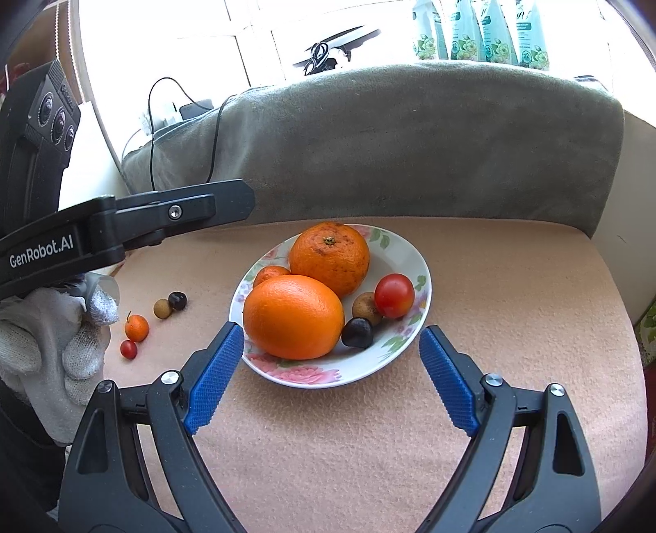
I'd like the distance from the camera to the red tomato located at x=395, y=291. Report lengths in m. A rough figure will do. 0.18 meters
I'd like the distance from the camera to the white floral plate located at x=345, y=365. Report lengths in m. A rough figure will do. 0.17 meters
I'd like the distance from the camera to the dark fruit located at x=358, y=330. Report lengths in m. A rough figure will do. 0.18 meters
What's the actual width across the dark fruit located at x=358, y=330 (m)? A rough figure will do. 0.02 meters
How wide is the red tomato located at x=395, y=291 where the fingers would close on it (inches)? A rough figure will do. 1 inch
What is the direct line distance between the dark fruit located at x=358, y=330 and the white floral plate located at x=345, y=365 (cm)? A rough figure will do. 3 centimeters
